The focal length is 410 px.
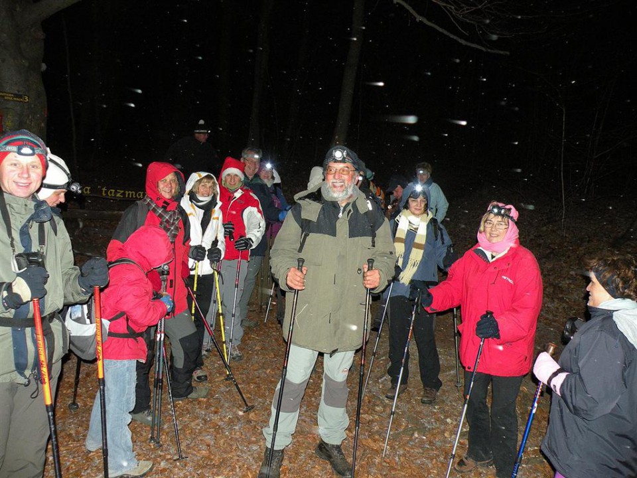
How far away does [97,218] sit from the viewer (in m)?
10.6

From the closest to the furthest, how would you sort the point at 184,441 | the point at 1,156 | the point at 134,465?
the point at 1,156 < the point at 134,465 < the point at 184,441

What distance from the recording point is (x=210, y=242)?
218 inches

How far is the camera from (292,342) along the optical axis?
12.7ft

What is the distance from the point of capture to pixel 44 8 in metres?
6.00

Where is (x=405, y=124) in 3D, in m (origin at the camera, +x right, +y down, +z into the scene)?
(5.02, -6.64, 23.94)

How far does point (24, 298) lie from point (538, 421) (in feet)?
19.5

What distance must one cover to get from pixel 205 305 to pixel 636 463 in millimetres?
4745

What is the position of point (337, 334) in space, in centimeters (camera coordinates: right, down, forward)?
(17, 87, 376)

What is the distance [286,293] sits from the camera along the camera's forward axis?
393 cm

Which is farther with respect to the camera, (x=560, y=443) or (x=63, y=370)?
(x=63, y=370)

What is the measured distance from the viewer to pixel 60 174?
3.30m

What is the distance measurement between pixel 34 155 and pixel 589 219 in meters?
14.3

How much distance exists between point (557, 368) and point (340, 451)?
7.25 feet

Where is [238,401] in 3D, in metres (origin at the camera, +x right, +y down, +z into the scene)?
(-1.01, 2.05, 5.20)

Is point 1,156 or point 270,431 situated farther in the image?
point 270,431

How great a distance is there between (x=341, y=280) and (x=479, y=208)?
14350mm

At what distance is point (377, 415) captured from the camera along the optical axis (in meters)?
5.27

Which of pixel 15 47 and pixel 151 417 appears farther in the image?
pixel 15 47

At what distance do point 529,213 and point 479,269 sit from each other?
37.7 feet

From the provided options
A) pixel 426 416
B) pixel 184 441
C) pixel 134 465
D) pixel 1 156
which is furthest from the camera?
pixel 426 416

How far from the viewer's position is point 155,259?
3.59 metres

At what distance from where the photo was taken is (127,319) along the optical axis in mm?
3480
